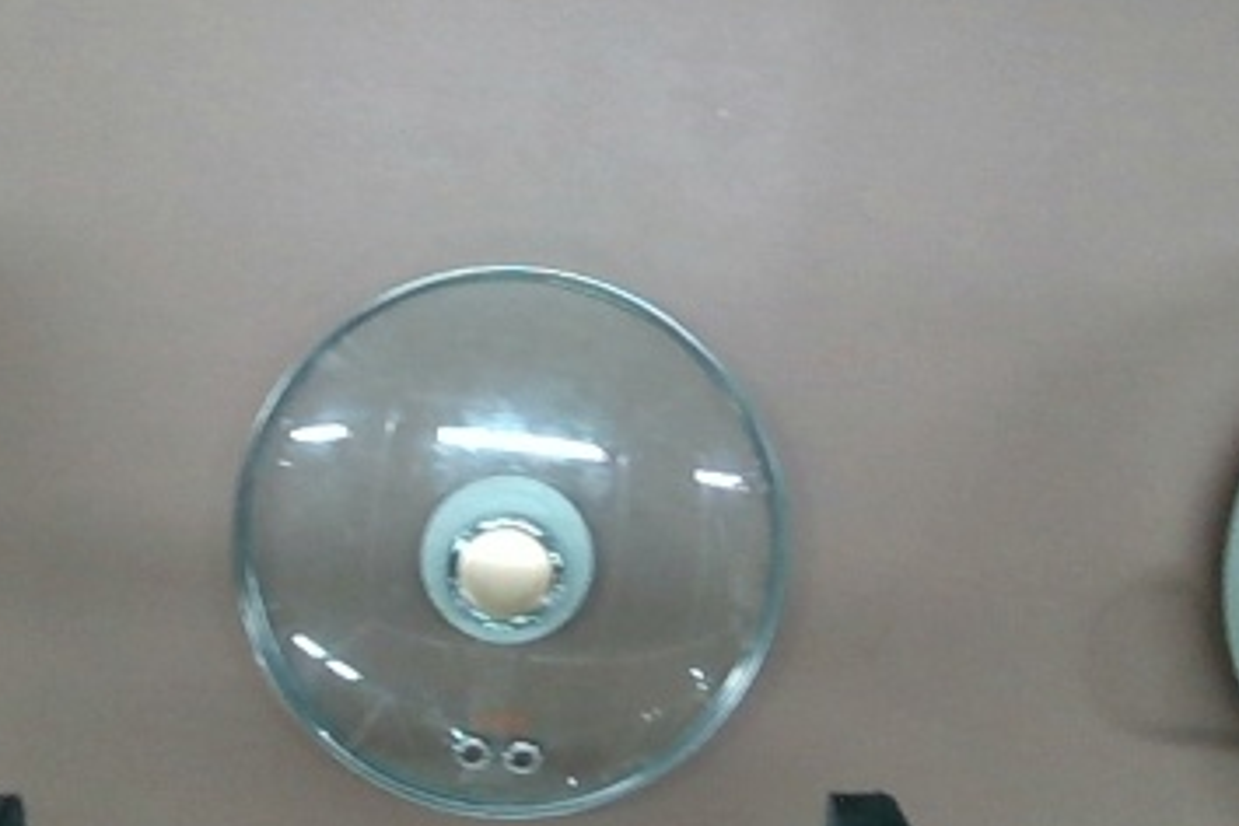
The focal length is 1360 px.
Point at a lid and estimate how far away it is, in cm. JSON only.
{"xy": [516, 498], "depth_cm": 58.2}
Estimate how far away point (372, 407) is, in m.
0.591
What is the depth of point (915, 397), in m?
0.588
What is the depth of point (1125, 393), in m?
0.586
